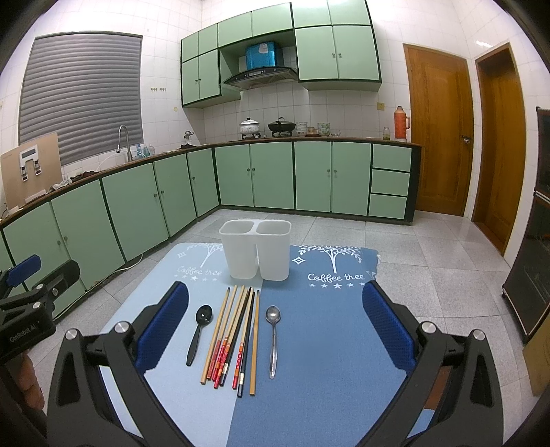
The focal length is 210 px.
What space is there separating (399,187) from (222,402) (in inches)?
77.88

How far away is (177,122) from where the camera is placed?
7.375 feet

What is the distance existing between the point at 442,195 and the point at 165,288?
9.118 ft

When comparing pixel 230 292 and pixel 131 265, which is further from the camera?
pixel 131 265

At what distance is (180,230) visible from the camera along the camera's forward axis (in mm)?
1873

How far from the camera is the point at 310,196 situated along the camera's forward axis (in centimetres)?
204.7

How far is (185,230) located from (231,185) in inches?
29.04

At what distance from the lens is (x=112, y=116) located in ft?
4.590

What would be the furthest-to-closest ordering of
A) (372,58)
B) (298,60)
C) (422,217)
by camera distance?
(422,217)
(298,60)
(372,58)

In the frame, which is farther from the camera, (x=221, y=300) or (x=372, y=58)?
(x=372, y=58)

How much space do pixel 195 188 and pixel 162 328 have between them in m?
2.158

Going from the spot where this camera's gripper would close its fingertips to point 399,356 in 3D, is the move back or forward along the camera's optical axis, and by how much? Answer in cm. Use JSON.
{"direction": "back", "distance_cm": 6.2}

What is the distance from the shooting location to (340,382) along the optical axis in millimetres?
235

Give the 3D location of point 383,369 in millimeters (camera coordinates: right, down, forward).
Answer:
(169, 226, 241)

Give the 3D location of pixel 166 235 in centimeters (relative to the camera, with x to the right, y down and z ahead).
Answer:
(-98.2, 9.3, 170.3)

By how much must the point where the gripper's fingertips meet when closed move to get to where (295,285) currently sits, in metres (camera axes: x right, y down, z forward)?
(0.042, 0.098, 0.326)

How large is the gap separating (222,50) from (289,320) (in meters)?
2.745

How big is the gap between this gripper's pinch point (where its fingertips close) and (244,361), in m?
0.241

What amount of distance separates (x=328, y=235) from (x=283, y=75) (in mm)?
1709

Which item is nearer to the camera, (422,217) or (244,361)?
(244,361)

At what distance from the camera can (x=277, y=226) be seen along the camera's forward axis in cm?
47.8

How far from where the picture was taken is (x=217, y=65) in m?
1.847

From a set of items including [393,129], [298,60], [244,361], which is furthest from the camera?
[393,129]

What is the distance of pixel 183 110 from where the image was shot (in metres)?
2.279

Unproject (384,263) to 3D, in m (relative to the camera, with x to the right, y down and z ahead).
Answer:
(0.749, 0.268, 1.301)

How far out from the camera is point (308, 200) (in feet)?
6.803

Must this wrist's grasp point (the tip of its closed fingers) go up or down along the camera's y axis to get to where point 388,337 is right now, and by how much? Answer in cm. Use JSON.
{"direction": "down", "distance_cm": 1.7}
